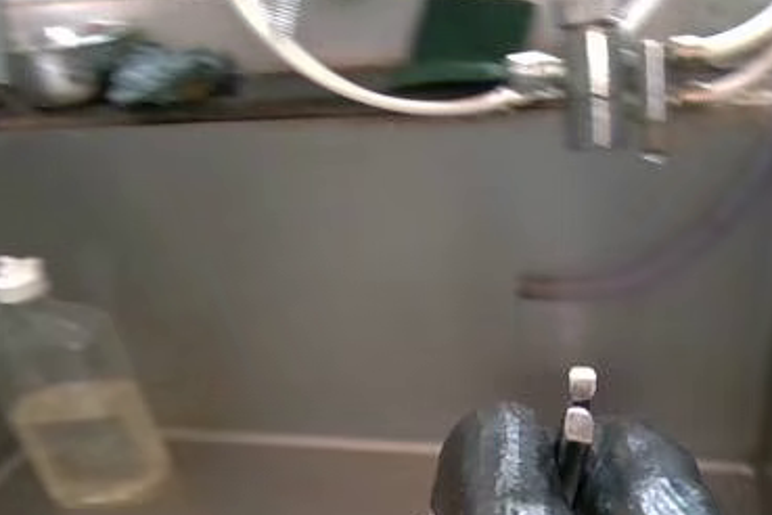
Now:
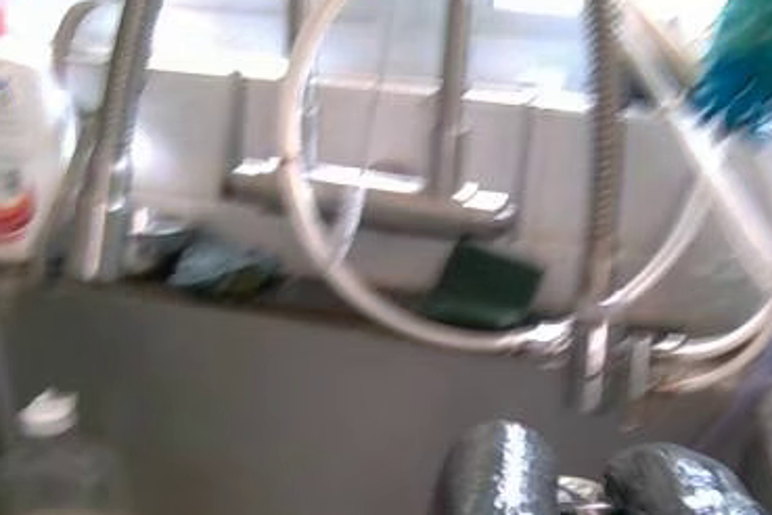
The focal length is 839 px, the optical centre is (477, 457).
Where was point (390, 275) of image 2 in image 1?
[355, 44]
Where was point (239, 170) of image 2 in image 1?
out of view
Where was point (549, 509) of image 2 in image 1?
on the gripper
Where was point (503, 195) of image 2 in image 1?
out of view
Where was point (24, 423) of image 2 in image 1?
out of view
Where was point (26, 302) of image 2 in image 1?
out of view
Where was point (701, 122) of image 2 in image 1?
out of view
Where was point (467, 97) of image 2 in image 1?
out of view
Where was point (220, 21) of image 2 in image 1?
out of view
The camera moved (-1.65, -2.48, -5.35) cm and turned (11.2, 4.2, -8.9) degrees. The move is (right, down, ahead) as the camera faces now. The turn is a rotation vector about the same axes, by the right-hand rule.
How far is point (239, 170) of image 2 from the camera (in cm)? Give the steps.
Same point in image 1: out of view, so can't triangulate
Depth ≈ 51.7 cm
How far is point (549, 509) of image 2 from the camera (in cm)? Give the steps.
Same point in image 1: it moves with the camera, so can't triangulate
Depth ≈ 7.8 cm
